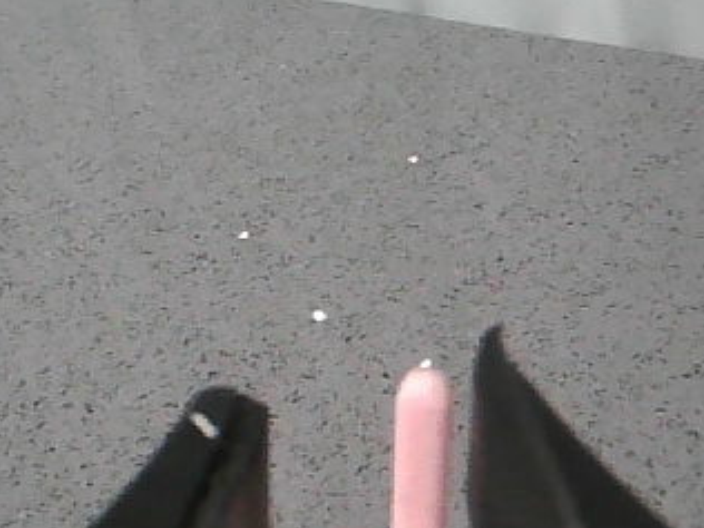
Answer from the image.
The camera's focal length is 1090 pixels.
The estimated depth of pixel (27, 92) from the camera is 68.9 centimeters.
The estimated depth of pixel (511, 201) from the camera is 52.2 centimeters.
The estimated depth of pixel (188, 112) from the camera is 63.6 centimeters.
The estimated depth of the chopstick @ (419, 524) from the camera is 14.1 centimeters.
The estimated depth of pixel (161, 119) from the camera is 63.4 centimeters.
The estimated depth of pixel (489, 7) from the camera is 66.1 centimeters.
